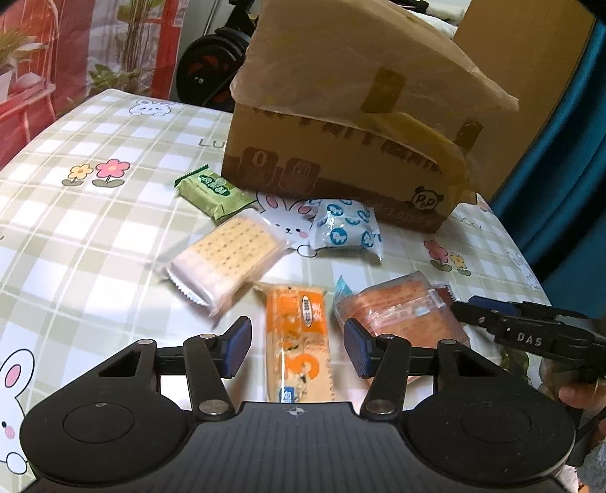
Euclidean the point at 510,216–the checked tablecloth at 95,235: 900 millimeters.
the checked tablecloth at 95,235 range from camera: 205 millimeters.
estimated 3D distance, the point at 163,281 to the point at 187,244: 44 millimeters.
